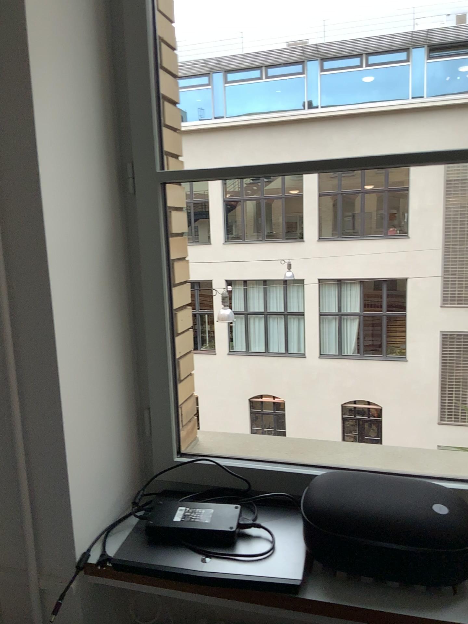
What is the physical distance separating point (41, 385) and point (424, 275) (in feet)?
6.19

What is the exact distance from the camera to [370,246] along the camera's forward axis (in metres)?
2.39

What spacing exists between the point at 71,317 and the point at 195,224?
2773 millimetres

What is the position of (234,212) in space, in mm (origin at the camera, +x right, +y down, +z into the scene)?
(9, -777, 4324)

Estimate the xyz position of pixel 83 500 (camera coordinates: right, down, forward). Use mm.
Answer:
(-317, 412, 1095)

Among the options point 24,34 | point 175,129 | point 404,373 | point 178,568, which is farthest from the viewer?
point 404,373

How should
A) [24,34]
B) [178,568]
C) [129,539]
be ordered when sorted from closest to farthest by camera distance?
[24,34], [178,568], [129,539]

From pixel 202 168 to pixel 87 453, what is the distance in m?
0.67

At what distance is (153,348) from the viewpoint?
127cm

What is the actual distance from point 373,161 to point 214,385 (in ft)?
5.91

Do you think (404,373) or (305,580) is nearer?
(305,580)

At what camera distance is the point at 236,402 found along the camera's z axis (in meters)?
2.47

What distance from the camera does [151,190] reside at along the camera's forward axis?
121cm

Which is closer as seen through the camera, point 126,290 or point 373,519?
point 373,519

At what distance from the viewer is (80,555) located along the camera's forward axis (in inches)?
43.3

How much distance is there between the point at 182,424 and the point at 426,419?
1448 mm

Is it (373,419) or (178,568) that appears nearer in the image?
(178,568)

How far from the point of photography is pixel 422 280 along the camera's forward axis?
7.89 ft

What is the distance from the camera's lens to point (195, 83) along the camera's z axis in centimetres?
375

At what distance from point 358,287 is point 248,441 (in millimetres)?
1356

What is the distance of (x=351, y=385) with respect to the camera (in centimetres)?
261

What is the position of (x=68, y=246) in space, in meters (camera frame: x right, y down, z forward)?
(-0.33, -0.12, 1.04)

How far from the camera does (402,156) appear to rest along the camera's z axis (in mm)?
1081
